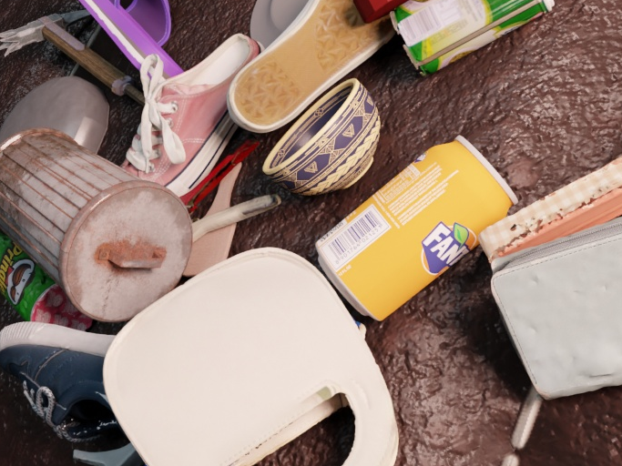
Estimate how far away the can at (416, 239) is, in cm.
64.0
